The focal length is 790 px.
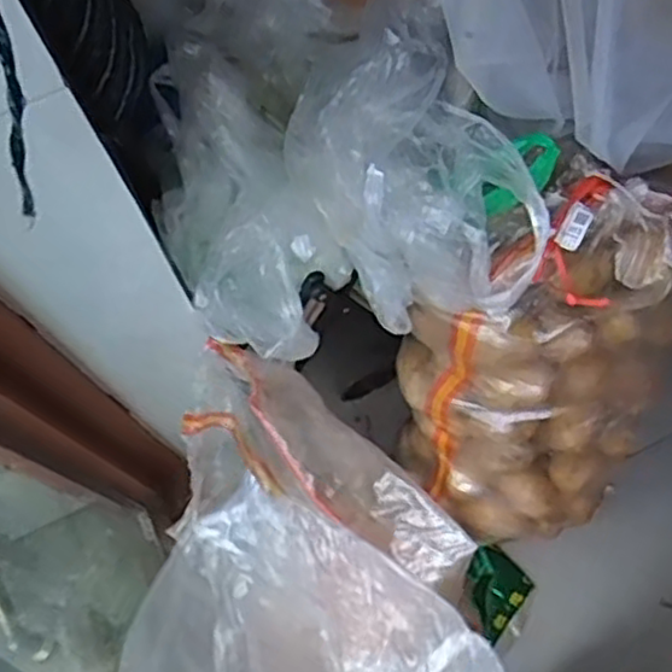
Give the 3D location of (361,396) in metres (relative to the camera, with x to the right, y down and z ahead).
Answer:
(0.041, 0.097, 1.276)

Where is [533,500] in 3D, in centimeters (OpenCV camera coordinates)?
(24.4, 20.2, 97.4)

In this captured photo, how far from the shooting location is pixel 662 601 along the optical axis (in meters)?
1.179

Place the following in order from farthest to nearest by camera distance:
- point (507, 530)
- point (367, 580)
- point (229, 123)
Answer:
1. point (507, 530)
2. point (229, 123)
3. point (367, 580)

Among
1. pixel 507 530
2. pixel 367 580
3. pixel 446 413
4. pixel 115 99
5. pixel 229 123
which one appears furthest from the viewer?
pixel 507 530

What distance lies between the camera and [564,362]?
0.806 meters

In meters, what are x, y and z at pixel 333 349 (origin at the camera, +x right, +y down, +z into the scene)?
(-0.004, 0.021, 1.257)

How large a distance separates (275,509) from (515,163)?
351mm

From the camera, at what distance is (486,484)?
0.967 metres

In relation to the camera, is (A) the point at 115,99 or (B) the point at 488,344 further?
(B) the point at 488,344

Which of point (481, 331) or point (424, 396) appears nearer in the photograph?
point (481, 331)

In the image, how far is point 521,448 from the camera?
2.985ft

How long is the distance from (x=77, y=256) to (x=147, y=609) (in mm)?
402

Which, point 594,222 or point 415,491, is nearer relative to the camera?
point 594,222

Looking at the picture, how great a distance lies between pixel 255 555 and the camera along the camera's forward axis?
0.568m

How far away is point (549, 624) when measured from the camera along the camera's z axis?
1173 millimetres

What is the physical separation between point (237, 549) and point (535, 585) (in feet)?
2.506

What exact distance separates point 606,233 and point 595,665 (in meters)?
0.695

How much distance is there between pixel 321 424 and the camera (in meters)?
0.972

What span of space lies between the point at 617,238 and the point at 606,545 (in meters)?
0.623

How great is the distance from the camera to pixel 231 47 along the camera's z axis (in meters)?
0.808

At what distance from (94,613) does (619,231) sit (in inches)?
36.51

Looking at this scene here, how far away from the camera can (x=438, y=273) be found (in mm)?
725
